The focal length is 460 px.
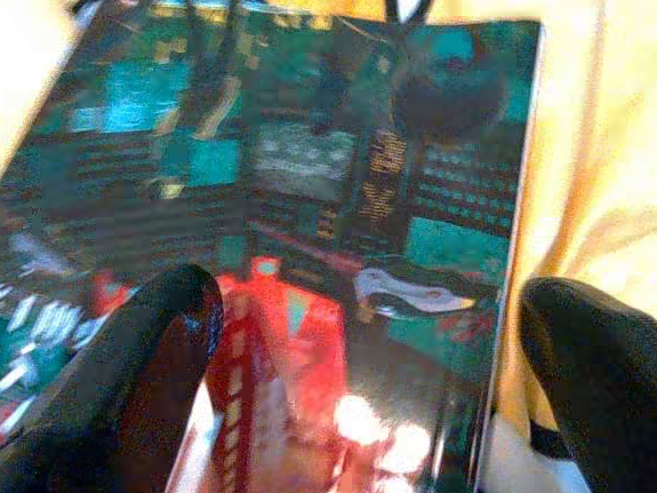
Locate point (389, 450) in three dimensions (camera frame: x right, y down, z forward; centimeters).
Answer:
(1.2, 4.1, 9.3)

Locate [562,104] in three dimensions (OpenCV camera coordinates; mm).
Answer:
(62, -38, 121)

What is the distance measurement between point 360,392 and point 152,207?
0.071 metres

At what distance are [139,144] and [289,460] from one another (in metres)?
0.093

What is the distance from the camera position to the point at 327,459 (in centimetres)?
9.4

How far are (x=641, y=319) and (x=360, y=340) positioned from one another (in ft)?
0.174

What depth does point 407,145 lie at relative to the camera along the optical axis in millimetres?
119

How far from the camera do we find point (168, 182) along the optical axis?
12.4 centimetres

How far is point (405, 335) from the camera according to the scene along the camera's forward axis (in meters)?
0.101

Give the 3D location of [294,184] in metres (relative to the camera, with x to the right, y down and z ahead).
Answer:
(-0.009, -0.016, 0.120)

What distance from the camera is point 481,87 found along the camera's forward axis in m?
0.122

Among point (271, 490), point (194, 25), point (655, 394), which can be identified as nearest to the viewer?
point (655, 394)

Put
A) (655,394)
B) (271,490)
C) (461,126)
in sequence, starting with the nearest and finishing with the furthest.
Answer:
(655,394) < (271,490) < (461,126)

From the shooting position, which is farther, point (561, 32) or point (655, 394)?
point (561, 32)

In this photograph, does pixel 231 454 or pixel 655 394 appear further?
pixel 231 454

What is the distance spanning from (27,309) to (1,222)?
27 mm

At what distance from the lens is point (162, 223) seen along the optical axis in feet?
0.392

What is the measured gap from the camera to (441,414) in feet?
0.306

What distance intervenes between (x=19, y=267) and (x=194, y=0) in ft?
0.320

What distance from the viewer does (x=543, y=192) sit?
0.377 feet

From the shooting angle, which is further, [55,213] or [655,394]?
[55,213]

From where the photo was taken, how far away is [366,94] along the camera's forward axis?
0.423 ft

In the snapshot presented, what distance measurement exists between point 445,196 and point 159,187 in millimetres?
75
